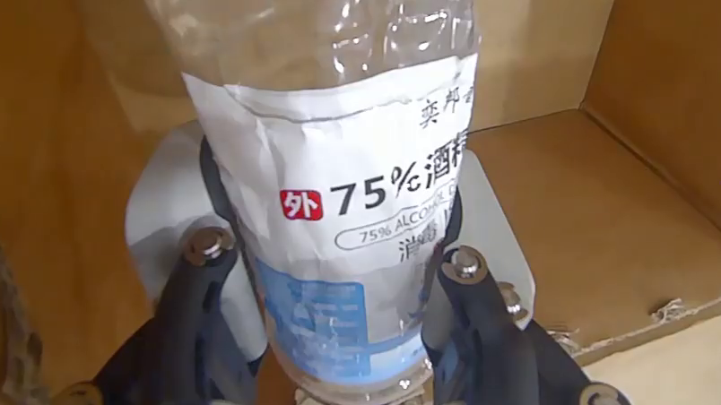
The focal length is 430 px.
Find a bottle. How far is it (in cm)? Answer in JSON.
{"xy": [332, 40], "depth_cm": 6.6}
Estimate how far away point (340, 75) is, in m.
0.067
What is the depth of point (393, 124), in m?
0.073
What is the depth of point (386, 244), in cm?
8.8
